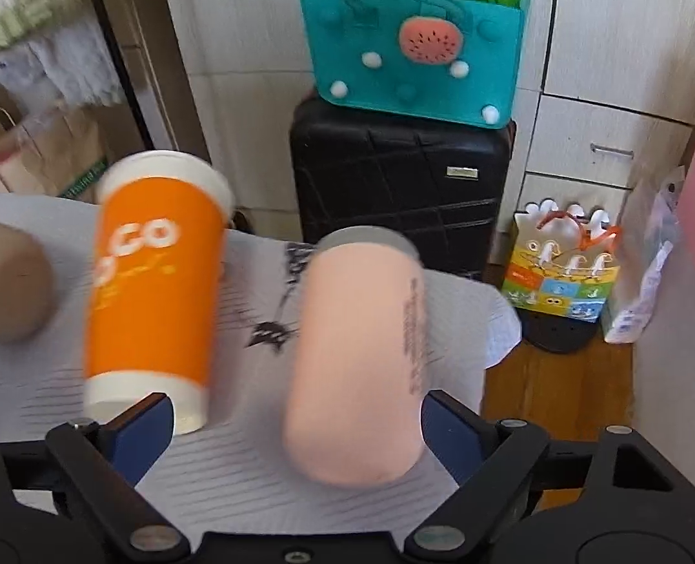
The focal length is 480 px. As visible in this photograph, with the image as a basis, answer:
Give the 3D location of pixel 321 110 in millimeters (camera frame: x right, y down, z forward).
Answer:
(-36, -270, 724)

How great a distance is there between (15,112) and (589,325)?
172.4 cm

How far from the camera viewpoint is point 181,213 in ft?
0.76

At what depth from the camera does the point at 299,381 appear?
19.9 cm

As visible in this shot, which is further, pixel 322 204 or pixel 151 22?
pixel 151 22

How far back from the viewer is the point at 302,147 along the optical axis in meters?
0.73

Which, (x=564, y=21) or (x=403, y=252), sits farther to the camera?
(x=564, y=21)

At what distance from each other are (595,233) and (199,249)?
3.079 feet

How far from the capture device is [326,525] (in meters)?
0.20

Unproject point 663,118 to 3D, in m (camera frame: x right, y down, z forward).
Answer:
(0.629, -0.317, 0.756)

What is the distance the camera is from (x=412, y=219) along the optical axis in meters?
0.79

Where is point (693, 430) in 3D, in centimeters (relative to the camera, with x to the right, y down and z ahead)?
(60.7, 24.7, 64.3)

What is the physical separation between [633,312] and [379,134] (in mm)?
683

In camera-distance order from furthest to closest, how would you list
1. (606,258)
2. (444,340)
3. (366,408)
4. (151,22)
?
(151,22) → (606,258) → (444,340) → (366,408)

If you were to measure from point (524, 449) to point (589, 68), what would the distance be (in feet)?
2.85

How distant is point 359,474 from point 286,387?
76 mm

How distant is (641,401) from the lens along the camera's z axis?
34.90 inches

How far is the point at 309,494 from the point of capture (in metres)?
0.21

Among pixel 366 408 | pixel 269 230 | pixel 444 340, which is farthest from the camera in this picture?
pixel 269 230

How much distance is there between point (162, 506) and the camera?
0.20m

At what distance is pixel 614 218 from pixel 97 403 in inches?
42.47

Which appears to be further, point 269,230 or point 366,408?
point 269,230

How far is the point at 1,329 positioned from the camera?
0.23 meters
